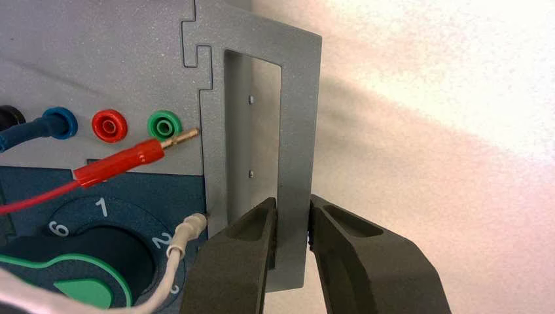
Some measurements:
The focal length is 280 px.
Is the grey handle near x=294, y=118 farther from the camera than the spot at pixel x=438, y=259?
No
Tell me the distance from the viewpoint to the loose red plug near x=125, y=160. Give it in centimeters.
About 10.0 cm from the camera.
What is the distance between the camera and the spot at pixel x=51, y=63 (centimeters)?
Roughly 11.1 cm.
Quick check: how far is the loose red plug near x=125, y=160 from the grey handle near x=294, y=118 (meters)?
Roughly 0.065 m in a straight line.
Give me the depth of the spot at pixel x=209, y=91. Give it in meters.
Maybe 0.110 m.
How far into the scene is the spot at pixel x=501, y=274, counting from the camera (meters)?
Somewhere near 0.230 m.
